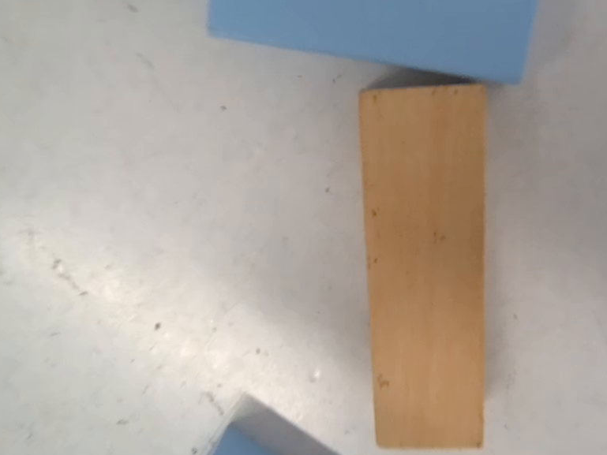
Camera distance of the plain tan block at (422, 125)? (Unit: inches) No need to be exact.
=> 4 inches
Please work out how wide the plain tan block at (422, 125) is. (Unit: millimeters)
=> 23 millimeters
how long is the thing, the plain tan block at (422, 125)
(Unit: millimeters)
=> 72 millimeters
